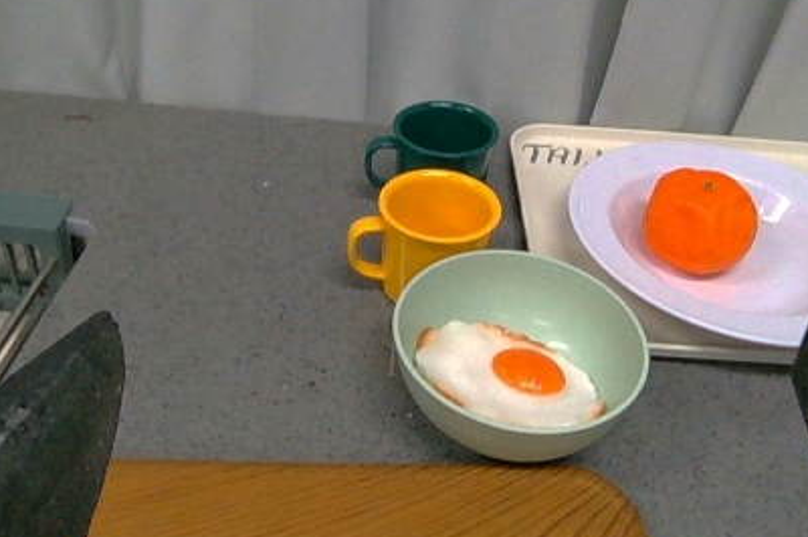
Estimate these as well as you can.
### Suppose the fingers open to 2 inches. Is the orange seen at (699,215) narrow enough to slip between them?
Nope.

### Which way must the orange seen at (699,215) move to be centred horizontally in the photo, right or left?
Left.

